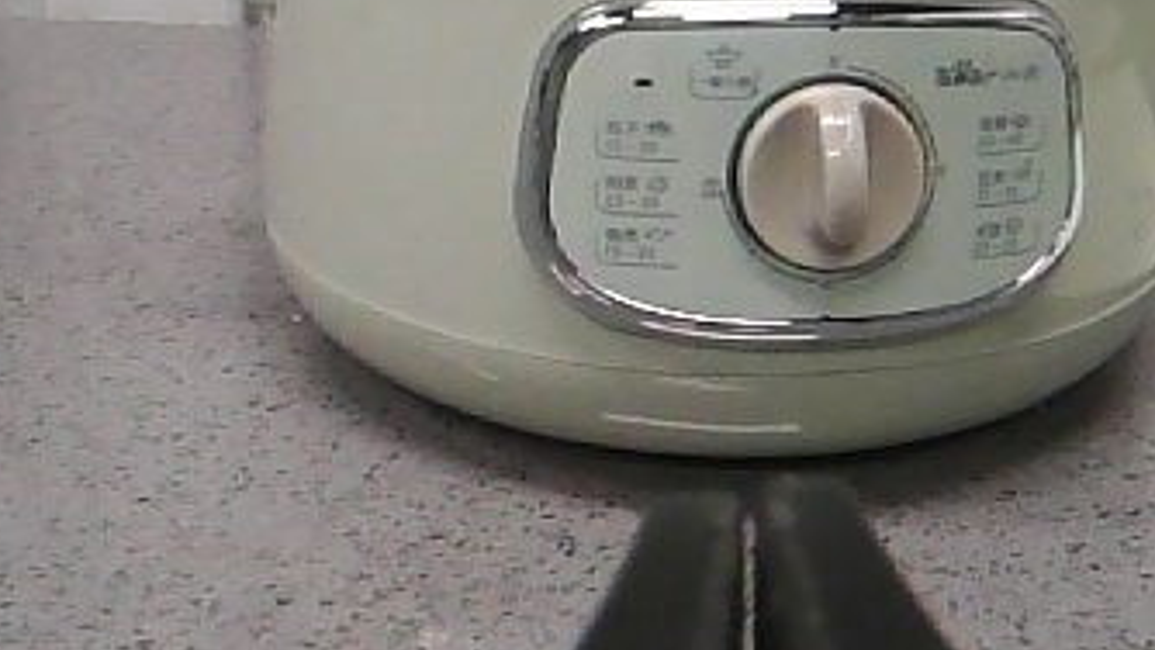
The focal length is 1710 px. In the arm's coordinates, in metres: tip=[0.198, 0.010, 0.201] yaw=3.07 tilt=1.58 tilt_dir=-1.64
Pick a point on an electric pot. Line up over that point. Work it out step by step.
Electric pot: at (717, 119)
Where the gripper would land: below the image
Offset right in the image ~ 0.002 m
Offset up in the image ~ 0.223 m
Image right, in the arm's axes = (cos(yaw), sin(yaw)) = (cos(3.07), sin(3.07)) = (-0.997, 0.072)
Image up, in the arm's axes = (-sin(yaw), cos(yaw)) = (-0.072, -0.997)
Move = offset right * image right + offset up * image up = 0.002 * (-0.997, 0.072) + 0.223 * (-0.072, -0.997) = (-0.018, -0.222) m
Target = tip + move = (0.198, 0.010) + (-0.018, -0.222) = (0.180, -0.212) m
Distance to move = sqrt((-0.018)**2 + (-0.222)**2) = 0.223 m
Lined up before moving (within 0.02 m)? 0.223 >= 0.02, so no
